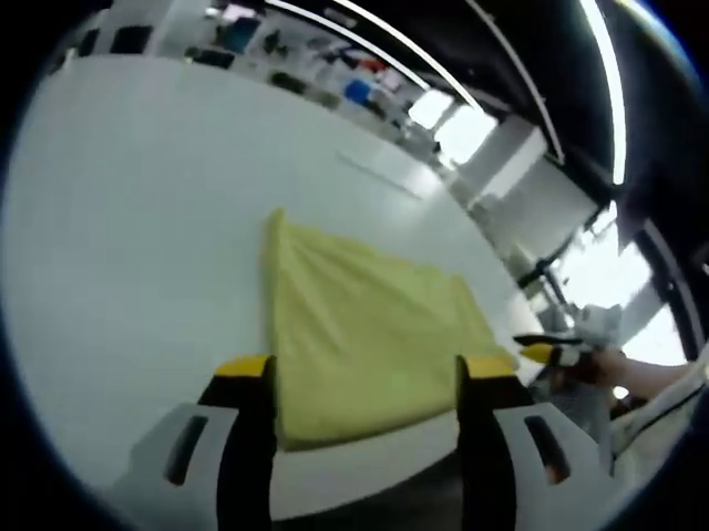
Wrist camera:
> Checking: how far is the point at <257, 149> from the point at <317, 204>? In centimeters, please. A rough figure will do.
15 centimeters
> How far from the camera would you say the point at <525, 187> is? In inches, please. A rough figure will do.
155 inches
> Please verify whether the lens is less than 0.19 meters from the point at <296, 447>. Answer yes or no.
yes
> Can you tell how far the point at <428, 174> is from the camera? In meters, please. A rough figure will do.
1.08 meters
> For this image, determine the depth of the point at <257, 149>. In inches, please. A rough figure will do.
13 inches
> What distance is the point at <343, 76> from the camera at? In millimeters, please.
1875 millimeters
